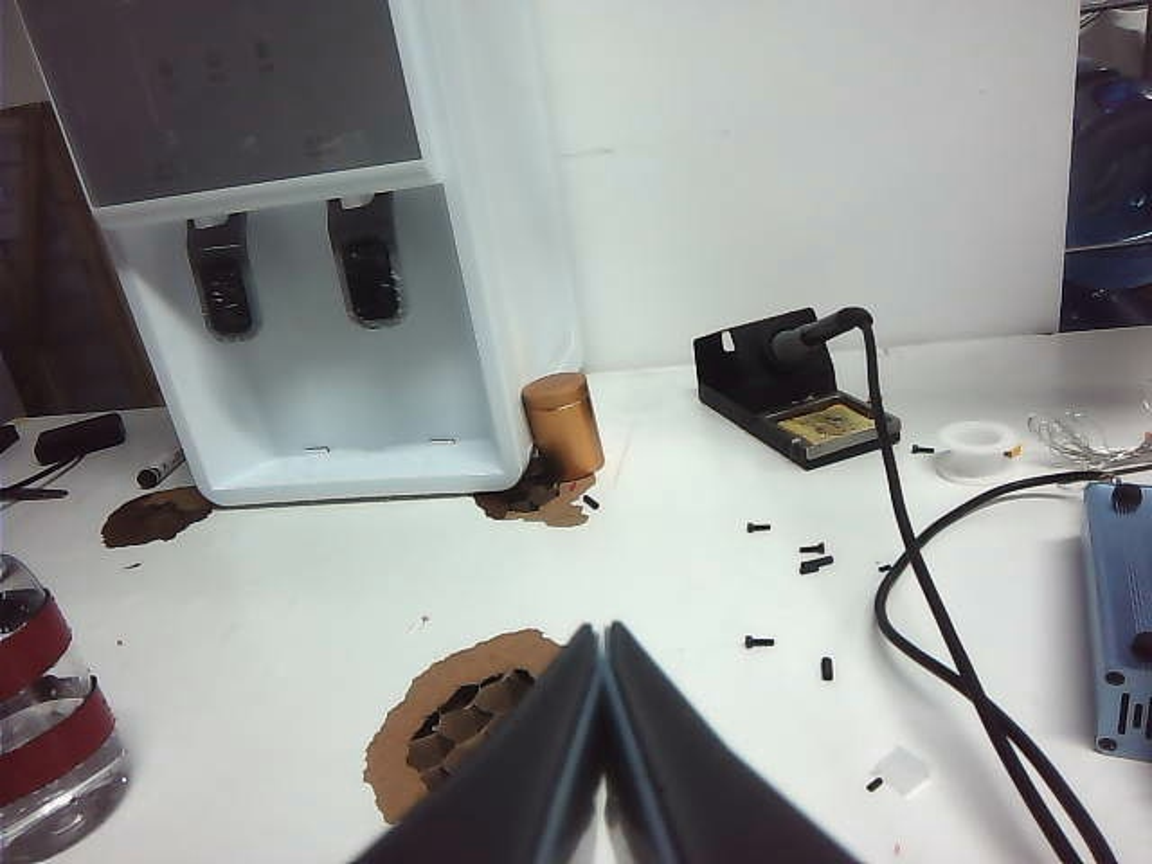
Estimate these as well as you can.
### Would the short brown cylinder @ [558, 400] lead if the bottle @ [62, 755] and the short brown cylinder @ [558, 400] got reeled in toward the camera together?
no

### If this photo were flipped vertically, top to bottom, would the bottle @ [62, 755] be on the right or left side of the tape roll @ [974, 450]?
left

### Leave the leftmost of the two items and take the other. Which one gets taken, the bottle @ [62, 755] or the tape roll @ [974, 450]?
the tape roll

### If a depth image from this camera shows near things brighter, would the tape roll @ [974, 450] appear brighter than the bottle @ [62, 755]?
no

